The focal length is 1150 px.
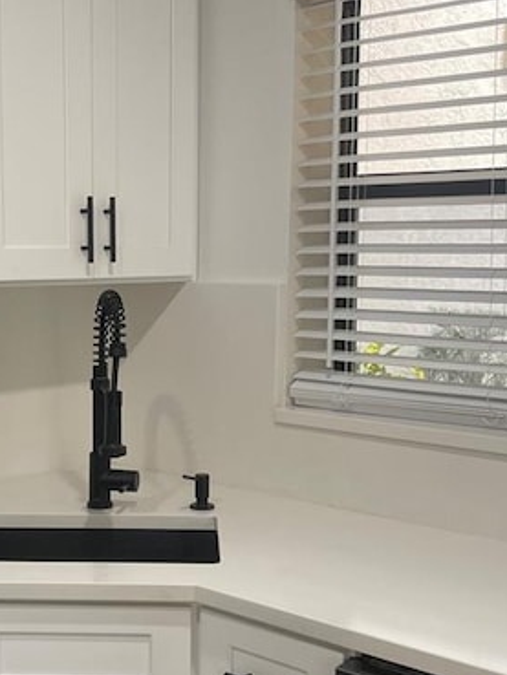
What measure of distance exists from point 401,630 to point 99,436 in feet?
3.04

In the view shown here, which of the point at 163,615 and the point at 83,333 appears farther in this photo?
the point at 83,333

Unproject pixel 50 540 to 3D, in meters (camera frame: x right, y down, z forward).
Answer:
(-0.43, 0.43, 2.37)

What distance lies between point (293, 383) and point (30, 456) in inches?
27.7

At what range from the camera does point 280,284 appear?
2614 millimetres

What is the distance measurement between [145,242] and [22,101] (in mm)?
437

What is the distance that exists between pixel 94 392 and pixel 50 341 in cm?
46

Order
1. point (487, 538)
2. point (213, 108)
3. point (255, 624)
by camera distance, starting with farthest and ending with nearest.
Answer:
point (213, 108)
point (487, 538)
point (255, 624)

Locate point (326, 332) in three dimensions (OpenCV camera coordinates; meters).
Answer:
(0.16, -0.01, 2.59)

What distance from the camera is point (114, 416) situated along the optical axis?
2.44 m

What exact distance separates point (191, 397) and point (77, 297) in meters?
0.39

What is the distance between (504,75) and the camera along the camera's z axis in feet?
7.46

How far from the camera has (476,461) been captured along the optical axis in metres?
2.30

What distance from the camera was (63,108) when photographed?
2406 millimetres

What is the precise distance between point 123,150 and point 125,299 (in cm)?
46

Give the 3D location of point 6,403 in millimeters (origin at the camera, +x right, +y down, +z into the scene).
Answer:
(-604, 161, 2763)

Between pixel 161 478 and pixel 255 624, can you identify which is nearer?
pixel 255 624

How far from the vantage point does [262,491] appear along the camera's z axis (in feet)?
8.70

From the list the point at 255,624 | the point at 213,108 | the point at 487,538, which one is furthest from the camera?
the point at 213,108

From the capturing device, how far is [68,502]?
2500 millimetres

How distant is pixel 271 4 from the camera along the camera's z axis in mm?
2606

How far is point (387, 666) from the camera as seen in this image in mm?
1734
